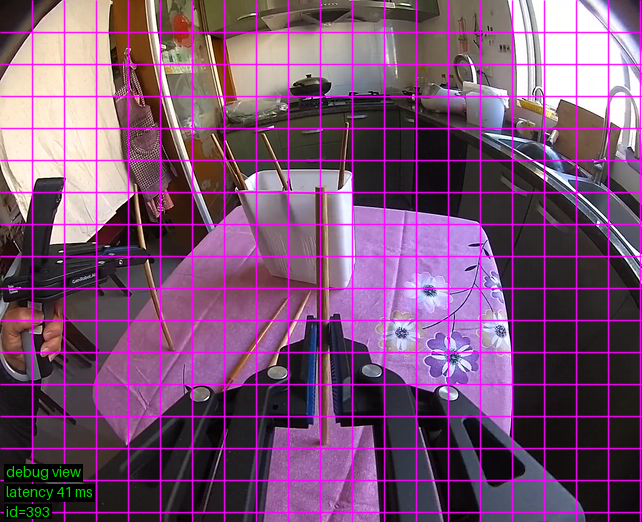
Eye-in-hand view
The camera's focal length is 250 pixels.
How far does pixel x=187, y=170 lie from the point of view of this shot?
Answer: approximately 1122 mm
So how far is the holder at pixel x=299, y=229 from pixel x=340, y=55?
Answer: approximately 2145 mm
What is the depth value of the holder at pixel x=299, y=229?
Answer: approximately 299 mm
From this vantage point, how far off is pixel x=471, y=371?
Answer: approximately 230 mm
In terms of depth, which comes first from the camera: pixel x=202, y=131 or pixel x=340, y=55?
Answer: pixel x=202, y=131
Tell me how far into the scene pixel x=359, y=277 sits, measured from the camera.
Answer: approximately 371 mm
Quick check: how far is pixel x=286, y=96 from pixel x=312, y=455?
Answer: approximately 2309 mm
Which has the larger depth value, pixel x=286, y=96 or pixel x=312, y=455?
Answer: pixel x=286, y=96
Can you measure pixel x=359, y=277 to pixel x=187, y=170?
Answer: approximately 1196 mm
